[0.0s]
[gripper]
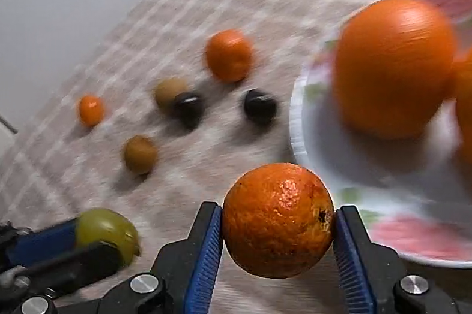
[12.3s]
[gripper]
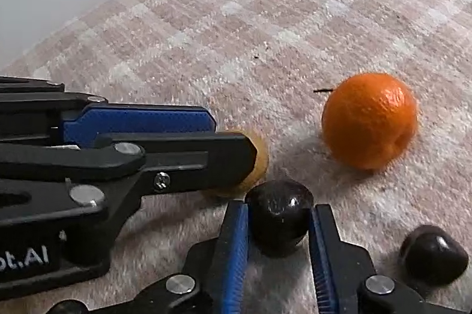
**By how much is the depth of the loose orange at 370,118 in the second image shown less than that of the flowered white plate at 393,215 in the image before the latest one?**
24 mm.

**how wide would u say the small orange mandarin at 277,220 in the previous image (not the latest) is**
35 mm.

